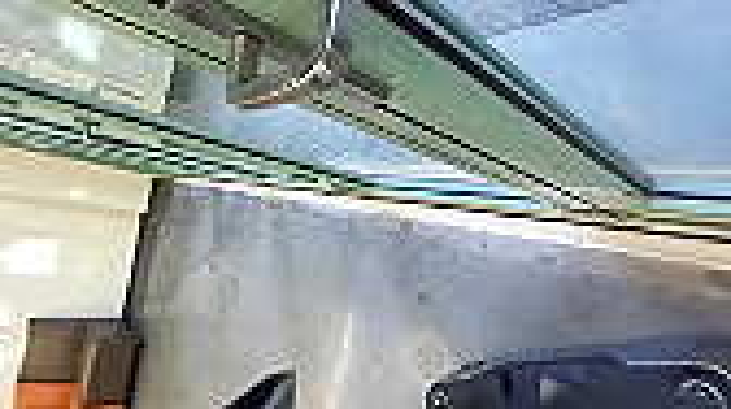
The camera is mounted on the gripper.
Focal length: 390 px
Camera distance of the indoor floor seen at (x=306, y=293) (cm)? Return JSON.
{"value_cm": 192.7}

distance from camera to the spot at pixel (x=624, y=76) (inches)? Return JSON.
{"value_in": 42.4}

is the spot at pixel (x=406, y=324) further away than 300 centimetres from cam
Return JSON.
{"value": false}

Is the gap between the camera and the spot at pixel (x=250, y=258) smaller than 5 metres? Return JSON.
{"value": true}

